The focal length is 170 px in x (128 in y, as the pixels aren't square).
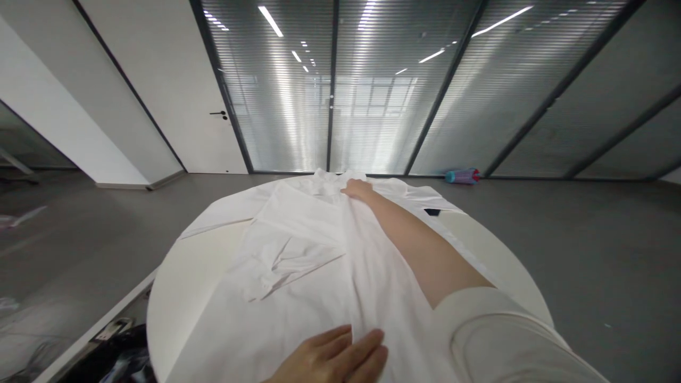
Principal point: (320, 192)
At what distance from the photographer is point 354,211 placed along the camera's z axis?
1.494ft

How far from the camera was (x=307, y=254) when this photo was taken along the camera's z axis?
361mm

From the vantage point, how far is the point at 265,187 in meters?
0.626

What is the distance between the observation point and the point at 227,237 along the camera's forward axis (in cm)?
41.7

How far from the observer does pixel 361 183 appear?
1.662 feet

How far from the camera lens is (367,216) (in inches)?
16.90

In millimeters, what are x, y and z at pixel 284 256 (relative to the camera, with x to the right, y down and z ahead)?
(-77, 181, 358)

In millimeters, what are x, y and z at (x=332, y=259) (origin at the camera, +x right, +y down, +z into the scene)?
(23, 185, 349)

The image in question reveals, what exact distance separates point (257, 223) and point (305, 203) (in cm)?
15.8

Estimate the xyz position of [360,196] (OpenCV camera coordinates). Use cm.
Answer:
(11.2, 1.7, 46.9)

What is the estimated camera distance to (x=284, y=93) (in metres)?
3.248

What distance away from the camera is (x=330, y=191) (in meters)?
0.606

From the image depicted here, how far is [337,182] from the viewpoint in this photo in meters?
0.668
